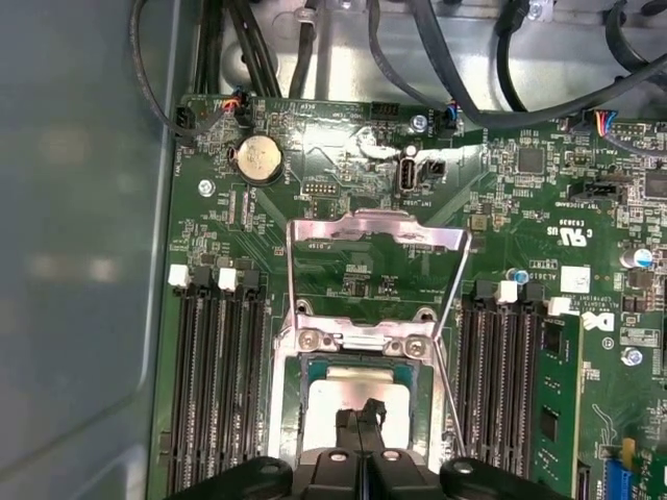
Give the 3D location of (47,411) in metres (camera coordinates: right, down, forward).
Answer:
(-0.082, 0.045, 0.118)

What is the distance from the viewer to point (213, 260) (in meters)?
0.186

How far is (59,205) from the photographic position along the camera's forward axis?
118 mm

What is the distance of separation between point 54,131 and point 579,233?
0.204 meters

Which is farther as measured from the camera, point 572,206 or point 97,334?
point 572,206

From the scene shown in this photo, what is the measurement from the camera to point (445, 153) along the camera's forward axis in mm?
188

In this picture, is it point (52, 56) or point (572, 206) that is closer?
point (52, 56)

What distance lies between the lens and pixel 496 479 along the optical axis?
9.6 cm

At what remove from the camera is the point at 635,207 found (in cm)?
18.6

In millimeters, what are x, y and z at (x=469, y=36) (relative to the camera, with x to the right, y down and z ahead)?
(69, -110, 205)

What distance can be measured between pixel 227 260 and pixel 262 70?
0.314 ft

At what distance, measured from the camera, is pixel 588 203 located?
18.6cm

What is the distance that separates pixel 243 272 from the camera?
18.4 cm

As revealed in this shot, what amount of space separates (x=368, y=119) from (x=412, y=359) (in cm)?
11.0

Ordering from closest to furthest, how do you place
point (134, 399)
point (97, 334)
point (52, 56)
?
point (52, 56) < point (97, 334) < point (134, 399)

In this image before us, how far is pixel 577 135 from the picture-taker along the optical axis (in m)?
0.188

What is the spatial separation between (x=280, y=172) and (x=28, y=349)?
0.116m

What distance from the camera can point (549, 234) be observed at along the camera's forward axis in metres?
0.186

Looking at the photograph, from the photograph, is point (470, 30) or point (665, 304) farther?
point (470, 30)

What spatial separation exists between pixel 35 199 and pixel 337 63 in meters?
0.150

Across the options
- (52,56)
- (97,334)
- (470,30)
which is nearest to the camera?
(52,56)

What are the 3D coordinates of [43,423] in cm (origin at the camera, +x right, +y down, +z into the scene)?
(-8.3, 4.8, 11.7)

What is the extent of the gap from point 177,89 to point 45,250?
0.108 m
